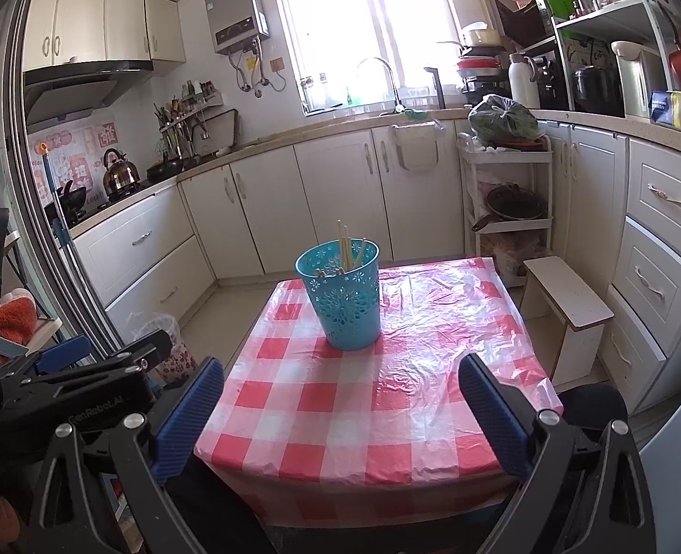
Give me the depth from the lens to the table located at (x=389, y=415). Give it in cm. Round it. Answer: The table located at (x=389, y=415) sits about 36 cm away.
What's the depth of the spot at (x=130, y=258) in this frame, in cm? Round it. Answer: About 110 cm from the camera.
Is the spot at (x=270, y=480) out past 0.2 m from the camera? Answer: Yes.
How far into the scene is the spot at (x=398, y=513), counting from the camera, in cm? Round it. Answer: The camera is 30 cm from the spot at (x=398, y=513).
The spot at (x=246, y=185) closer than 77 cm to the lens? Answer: No.
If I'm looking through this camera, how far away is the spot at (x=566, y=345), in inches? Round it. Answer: Somewhere near 25 in.
